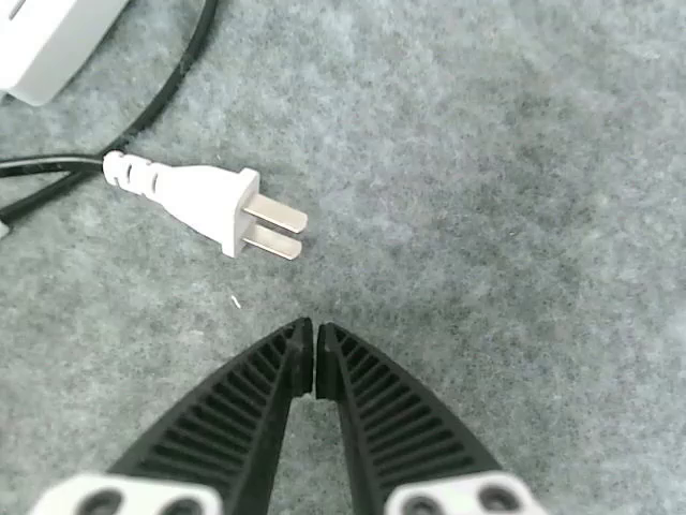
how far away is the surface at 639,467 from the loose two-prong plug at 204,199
14.9 centimeters
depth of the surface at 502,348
14.4 centimeters
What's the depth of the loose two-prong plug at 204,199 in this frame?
11.9 centimeters
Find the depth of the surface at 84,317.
12.9 centimeters
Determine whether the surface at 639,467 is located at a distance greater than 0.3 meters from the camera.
no
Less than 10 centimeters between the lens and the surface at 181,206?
no
